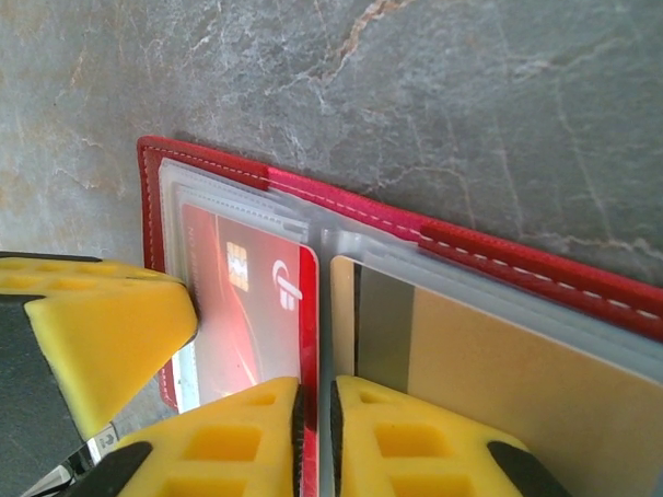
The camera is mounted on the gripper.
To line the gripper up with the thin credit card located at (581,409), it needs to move 35 mm right.
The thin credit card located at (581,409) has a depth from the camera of 57 mm.
